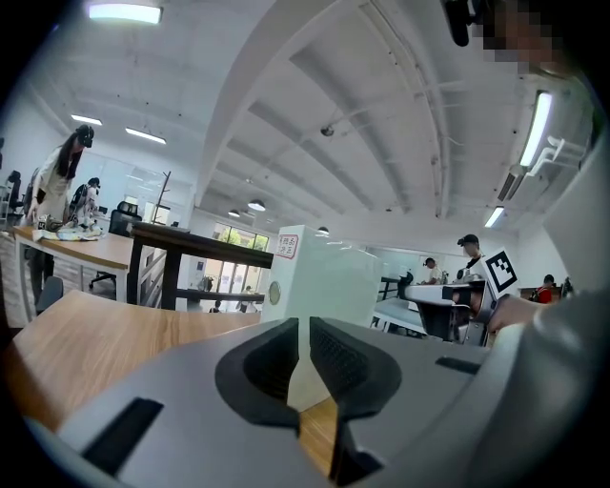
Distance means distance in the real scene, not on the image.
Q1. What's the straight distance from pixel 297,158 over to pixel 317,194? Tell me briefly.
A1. Best guess: 6.8 feet.

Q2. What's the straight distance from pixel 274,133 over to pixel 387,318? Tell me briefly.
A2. Best guess: 13.9 feet.

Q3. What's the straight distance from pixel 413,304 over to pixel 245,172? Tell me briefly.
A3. Best guess: 19.8 feet.

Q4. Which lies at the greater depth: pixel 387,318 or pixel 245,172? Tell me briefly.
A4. My answer is pixel 245,172.

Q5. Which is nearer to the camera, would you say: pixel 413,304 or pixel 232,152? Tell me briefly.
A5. Looks like pixel 413,304.

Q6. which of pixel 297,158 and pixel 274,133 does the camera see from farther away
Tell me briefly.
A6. Pixel 297,158 is farther.

